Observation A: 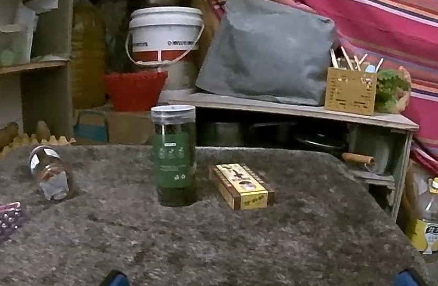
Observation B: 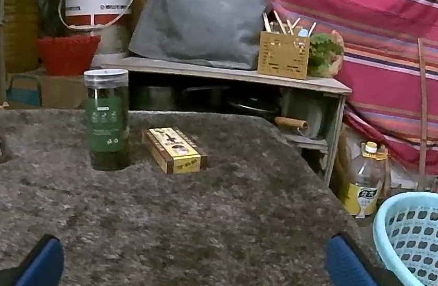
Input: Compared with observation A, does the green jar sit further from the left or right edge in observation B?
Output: Right.
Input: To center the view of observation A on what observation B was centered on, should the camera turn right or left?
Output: Right.
